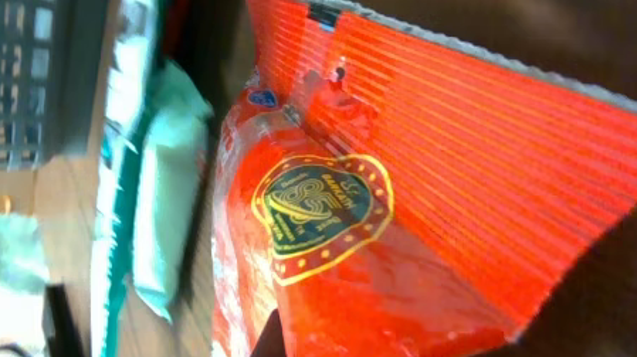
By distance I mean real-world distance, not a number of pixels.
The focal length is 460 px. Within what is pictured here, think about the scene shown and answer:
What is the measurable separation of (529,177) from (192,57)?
20.9 cm

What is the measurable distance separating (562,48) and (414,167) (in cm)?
4.1

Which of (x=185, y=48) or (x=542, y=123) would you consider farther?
(x=185, y=48)

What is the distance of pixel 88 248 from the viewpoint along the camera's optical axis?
18.01 inches

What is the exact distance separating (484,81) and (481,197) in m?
0.026

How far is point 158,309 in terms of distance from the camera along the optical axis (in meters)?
0.239

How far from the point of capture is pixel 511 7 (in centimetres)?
10.7

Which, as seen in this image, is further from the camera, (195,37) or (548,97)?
(195,37)

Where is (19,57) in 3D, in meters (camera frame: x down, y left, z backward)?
(-0.108, 0.266, -0.395)

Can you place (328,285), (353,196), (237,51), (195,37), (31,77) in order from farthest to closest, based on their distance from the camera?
1. (31,77)
2. (195,37)
3. (237,51)
4. (353,196)
5. (328,285)

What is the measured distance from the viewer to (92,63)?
17.42 inches

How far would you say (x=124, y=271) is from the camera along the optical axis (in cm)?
23.2

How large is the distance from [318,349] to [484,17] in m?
0.087

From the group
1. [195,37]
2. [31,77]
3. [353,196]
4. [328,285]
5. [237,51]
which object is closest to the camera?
[328,285]

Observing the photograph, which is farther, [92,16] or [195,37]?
[92,16]

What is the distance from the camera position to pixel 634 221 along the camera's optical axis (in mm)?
87

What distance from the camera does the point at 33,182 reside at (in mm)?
840

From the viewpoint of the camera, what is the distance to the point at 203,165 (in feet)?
0.759

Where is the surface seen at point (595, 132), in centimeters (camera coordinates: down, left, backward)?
(-0.9, -5.2, -8.9)

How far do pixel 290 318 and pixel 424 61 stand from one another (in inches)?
2.89

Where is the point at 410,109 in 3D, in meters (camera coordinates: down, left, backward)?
(-0.017, -0.023, -0.118)

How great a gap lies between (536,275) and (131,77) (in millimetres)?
193

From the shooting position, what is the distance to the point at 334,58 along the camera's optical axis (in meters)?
0.142
